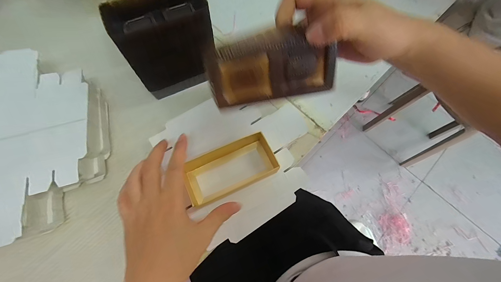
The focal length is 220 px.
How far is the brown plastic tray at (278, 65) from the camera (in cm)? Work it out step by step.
Edge pixels: (206, 74), (336, 51)
True span ≈ 11.4 cm
Span in pixels = √((336 − 206)² + (74 − 51)²) = 132 px
Distance from the camera = focal length × true span ÷ span in pixels = 220 × 11.4 ÷ 132 = 19.0 cm
